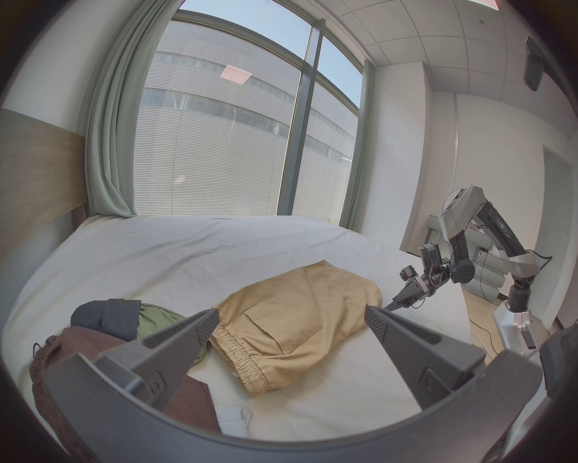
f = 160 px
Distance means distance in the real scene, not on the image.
Measure the straight-line distance from the point at x=314, y=221 to the point at x=317, y=247.
Around 0.689 m.

Measure the straight-line distance from the point at x=258, y=371 to the point at x=191, y=269.
Around 0.352 m.

Measure the straight-line distance from the point at x=361, y=263 to the point at x=147, y=280.
Around 0.795 m.

Estimate how far from the lens the point at x=258, y=371 is.
Around 0.163 m.

Identify whichever of the point at x=317, y=247 and the point at x=191, y=269 lies farther from the camera.
The point at x=317, y=247.

closer one? the point at x=147, y=280 / the point at x=310, y=225
The point at x=147, y=280.

